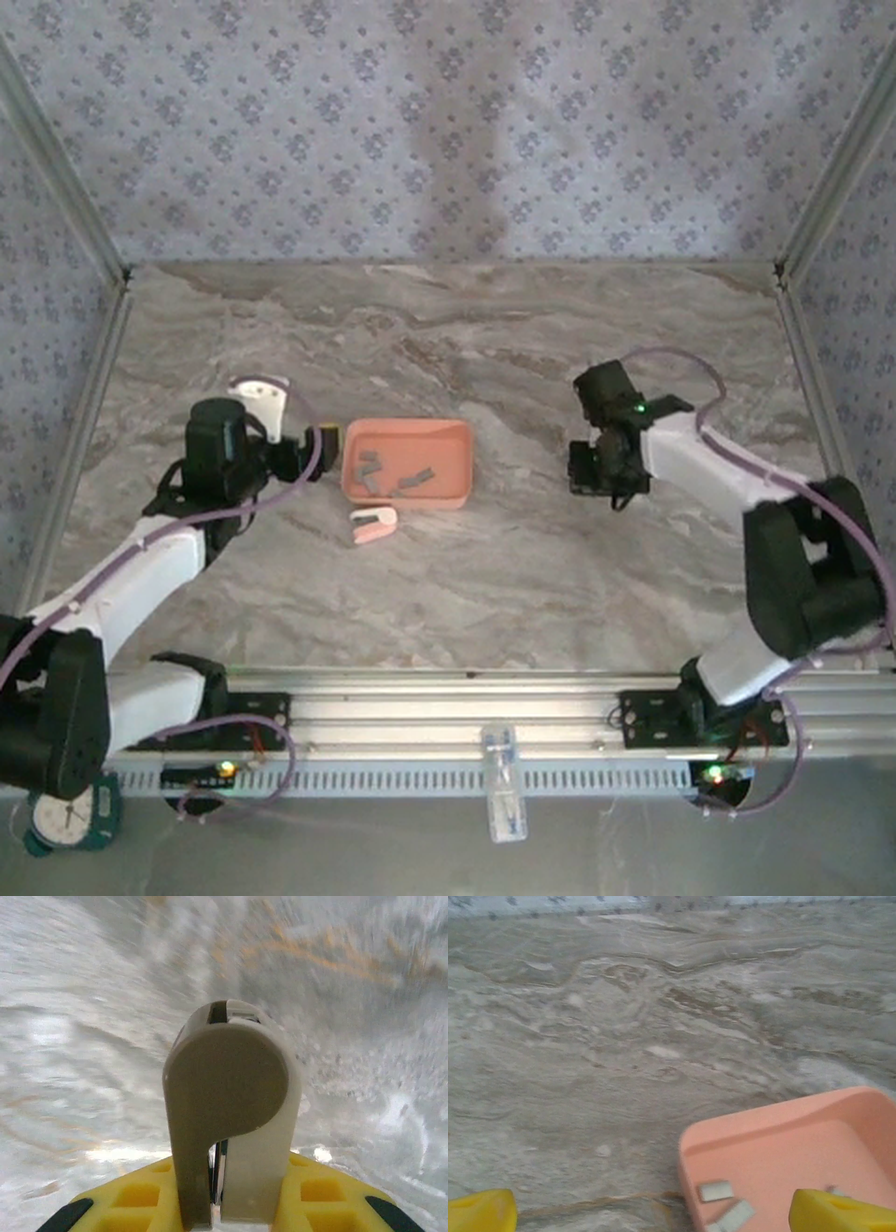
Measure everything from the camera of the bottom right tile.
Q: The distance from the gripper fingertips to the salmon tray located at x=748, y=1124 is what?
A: roughly 6.5 inches
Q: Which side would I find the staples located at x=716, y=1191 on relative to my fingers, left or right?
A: It's right for the staples located at x=716, y=1191.
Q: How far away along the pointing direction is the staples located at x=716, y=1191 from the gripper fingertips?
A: Estimated 4.1 inches.
